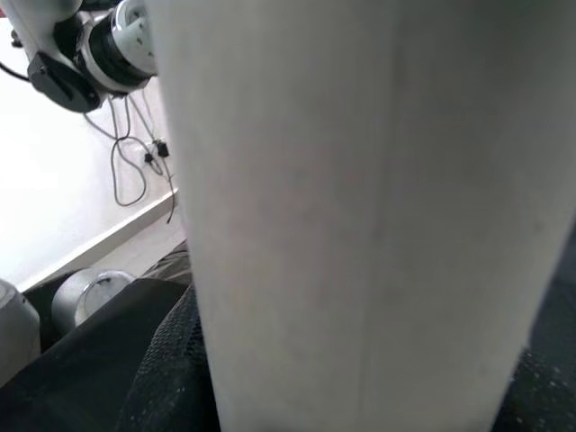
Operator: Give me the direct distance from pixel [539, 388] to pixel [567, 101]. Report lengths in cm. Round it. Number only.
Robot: 5
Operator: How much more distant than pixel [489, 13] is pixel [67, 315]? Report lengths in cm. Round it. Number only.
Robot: 35
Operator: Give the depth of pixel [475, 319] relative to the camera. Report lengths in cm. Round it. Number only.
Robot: 5
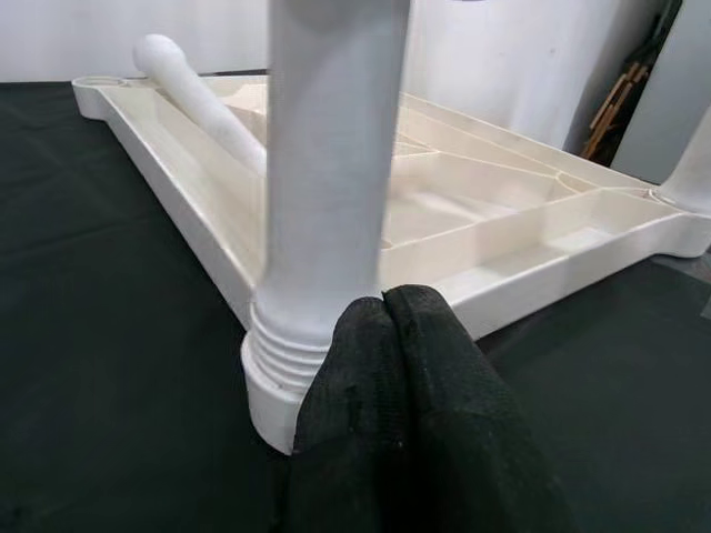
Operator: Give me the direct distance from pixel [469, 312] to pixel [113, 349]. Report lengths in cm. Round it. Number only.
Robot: 15
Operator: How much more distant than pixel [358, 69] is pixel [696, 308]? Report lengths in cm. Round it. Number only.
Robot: 17
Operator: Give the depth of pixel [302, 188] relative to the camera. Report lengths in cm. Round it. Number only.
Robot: 10
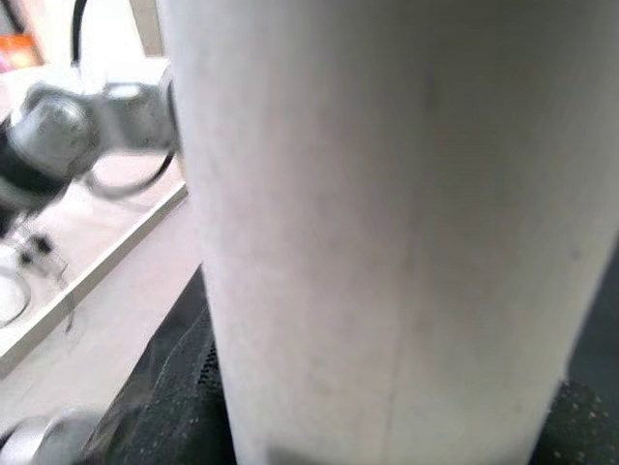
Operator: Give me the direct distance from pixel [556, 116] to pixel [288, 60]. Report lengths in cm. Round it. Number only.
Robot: 3
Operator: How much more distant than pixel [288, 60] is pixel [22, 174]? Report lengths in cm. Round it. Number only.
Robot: 22
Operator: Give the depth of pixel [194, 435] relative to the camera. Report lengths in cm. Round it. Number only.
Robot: 6
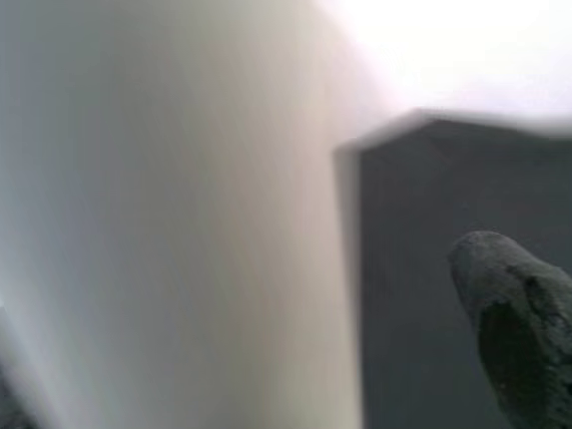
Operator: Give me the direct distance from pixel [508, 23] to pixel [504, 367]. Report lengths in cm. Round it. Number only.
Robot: 55
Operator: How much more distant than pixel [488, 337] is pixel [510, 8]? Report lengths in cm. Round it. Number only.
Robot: 41
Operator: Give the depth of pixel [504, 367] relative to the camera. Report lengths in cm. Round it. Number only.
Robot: 7
